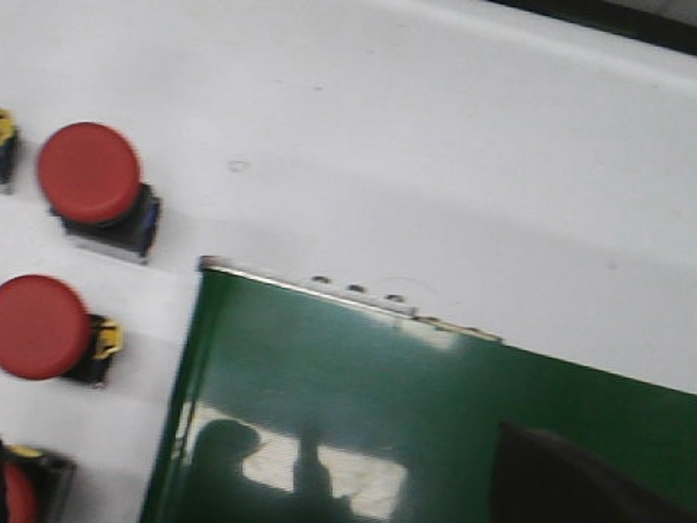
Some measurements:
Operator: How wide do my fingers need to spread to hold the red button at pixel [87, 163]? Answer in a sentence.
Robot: The estimated width of the red button at pixel [87, 163] is 3.6cm.
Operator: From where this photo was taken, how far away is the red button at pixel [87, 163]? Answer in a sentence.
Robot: The depth of the red button at pixel [87, 163] is 25.9cm.
